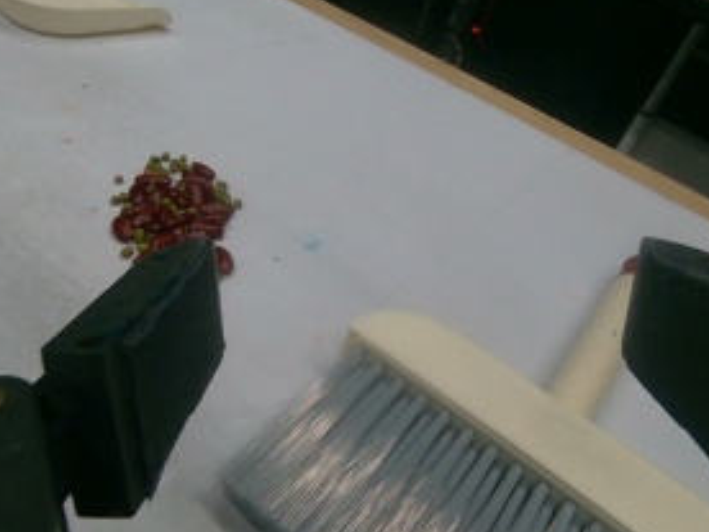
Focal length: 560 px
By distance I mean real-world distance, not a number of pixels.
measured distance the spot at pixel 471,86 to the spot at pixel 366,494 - 46.6 cm
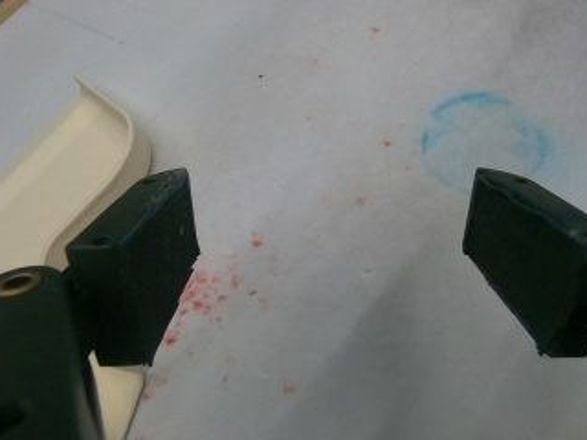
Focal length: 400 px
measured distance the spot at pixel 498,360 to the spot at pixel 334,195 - 8.4 cm
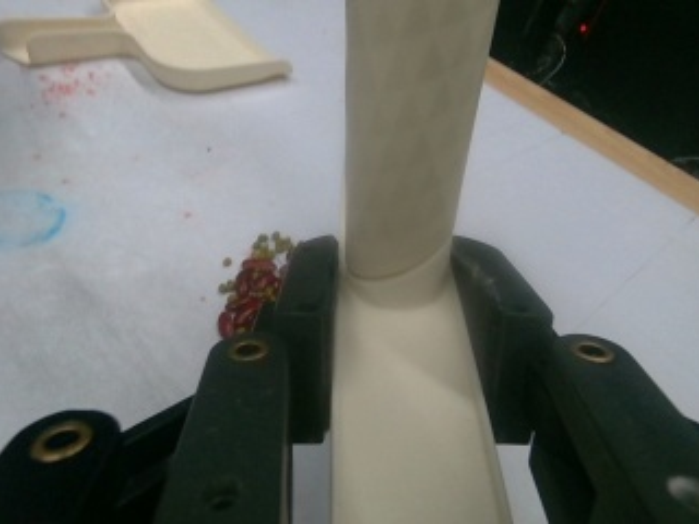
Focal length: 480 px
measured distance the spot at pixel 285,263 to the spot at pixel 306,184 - 6.9 cm
